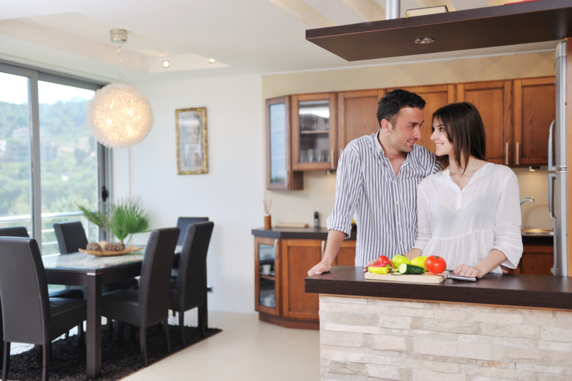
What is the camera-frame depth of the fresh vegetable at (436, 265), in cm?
195.3
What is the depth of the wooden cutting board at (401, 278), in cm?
192.3
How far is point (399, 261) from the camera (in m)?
2.047
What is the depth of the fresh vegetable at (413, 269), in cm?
195.7
